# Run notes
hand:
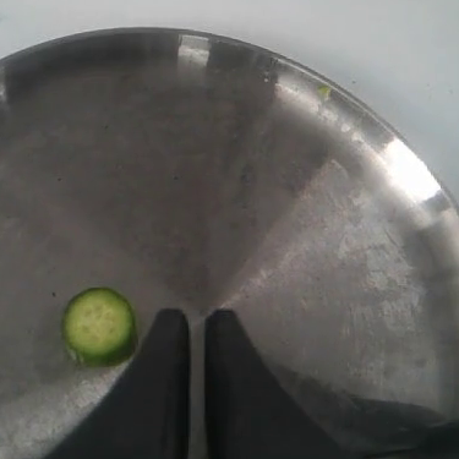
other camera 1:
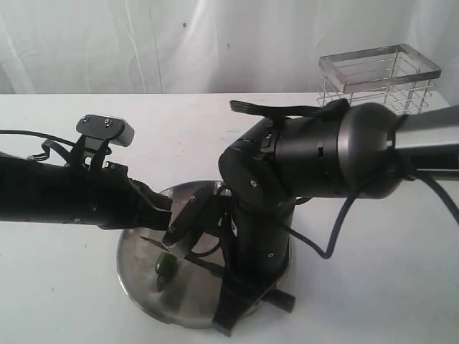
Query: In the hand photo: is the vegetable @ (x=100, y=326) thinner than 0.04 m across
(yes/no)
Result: yes
